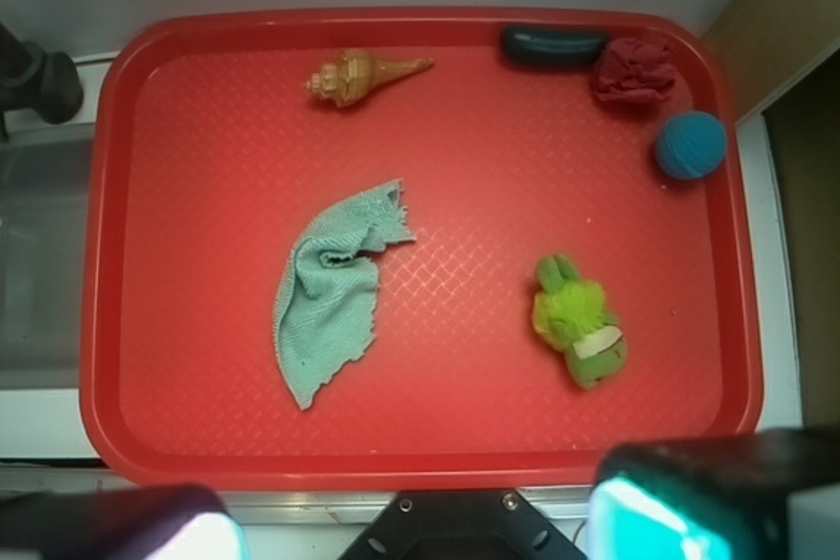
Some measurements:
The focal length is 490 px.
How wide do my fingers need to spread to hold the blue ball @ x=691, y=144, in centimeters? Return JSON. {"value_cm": 4.3}
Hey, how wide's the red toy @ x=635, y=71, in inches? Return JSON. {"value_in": 1.9}
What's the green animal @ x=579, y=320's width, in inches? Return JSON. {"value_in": 1.6}
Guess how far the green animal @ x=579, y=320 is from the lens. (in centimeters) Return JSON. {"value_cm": 26.0}
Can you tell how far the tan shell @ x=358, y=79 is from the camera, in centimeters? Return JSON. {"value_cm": 28.5}
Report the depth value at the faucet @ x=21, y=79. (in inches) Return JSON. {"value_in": 10.4}
